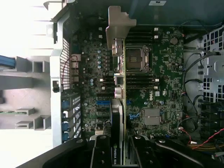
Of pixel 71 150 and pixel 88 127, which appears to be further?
pixel 88 127

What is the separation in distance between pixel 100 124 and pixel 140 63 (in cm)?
20.0

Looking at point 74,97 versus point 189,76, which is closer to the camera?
point 74,97

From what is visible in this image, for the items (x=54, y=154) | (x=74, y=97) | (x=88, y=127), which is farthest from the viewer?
(x=88, y=127)

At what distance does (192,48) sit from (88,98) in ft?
1.080

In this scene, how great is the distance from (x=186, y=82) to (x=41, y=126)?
1.366 feet

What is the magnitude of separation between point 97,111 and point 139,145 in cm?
28.9

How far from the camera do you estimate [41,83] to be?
1.270 ft

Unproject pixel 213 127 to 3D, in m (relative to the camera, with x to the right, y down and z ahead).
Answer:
(0.234, 0.095, 0.314)

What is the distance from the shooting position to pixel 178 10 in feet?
0.970

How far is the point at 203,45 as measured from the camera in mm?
391

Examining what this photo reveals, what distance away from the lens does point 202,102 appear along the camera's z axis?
34.1cm

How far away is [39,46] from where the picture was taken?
0.389 meters

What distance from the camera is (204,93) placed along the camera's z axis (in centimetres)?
38.8

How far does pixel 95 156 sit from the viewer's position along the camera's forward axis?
0.080 meters

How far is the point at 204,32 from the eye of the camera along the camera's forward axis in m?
0.384

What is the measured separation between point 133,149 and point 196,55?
1.321 feet

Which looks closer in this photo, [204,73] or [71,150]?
[71,150]

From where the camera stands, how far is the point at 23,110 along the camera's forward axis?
1.203 ft

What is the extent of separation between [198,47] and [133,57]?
0.195 meters

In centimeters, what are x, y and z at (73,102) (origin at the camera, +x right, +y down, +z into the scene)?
(-8.1, 3.6, 28.9)

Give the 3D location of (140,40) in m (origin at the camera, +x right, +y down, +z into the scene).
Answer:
(0.078, -0.121, 0.374)

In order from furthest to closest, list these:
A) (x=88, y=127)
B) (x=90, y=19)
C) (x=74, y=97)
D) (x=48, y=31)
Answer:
(x=88, y=127)
(x=90, y=19)
(x=74, y=97)
(x=48, y=31)
